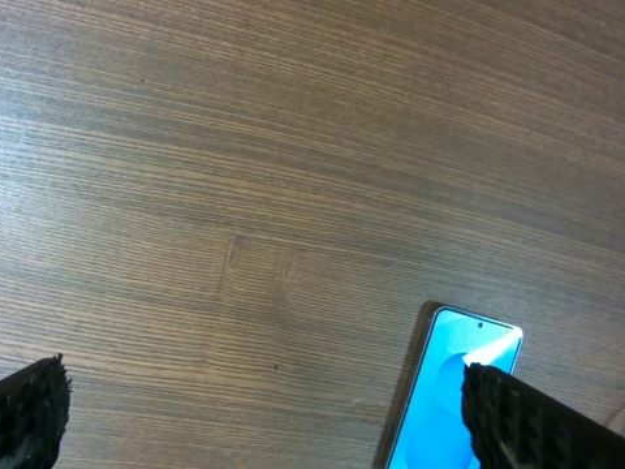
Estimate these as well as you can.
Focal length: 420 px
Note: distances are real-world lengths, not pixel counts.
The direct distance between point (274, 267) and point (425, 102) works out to fifteen centimetres.
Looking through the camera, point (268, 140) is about twenty-six centimetres away.
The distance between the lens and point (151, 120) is twenty-four centimetres.
